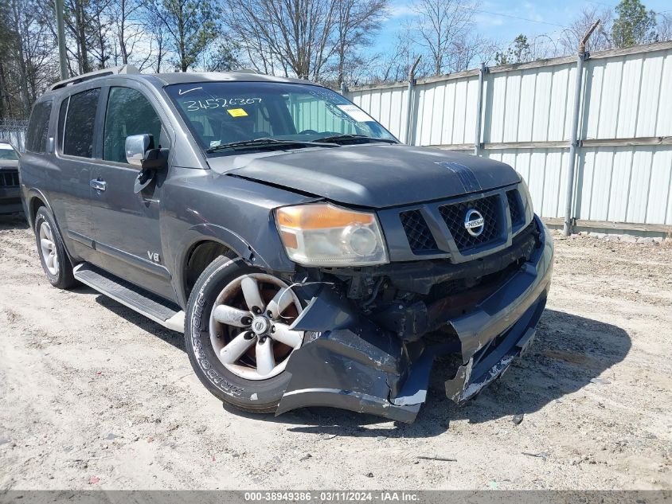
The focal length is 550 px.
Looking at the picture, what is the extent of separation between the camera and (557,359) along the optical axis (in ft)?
12.0

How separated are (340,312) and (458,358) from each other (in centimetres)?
130

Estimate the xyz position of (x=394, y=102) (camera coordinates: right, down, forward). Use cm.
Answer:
(123, -315, 1161)

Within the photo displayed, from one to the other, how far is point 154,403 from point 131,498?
2.88ft

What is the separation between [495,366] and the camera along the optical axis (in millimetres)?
2958

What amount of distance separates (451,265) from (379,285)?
1.24ft

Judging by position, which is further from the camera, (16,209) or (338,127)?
(16,209)

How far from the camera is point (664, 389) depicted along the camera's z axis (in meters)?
3.22

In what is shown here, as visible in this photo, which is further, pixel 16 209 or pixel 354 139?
pixel 16 209

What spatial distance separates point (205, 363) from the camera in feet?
9.96

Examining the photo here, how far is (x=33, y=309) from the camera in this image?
5092 millimetres

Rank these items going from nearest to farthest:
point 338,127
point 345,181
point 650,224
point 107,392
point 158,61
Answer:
point 345,181, point 107,392, point 338,127, point 650,224, point 158,61

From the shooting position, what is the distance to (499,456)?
2.54 metres

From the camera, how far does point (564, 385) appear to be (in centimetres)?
327

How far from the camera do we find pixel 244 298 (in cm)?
308

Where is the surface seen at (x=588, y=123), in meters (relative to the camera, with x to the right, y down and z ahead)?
(3.97, -2.03, 8.69)

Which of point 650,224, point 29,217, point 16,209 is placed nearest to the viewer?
point 29,217

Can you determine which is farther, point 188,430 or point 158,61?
point 158,61

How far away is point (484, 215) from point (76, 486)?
2342 millimetres

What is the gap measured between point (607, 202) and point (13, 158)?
1113 centimetres

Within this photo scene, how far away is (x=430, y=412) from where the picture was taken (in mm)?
2963

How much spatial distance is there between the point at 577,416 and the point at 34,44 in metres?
44.5

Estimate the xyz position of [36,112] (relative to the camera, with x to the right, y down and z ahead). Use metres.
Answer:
(-3.17, -1.47, 5.84)
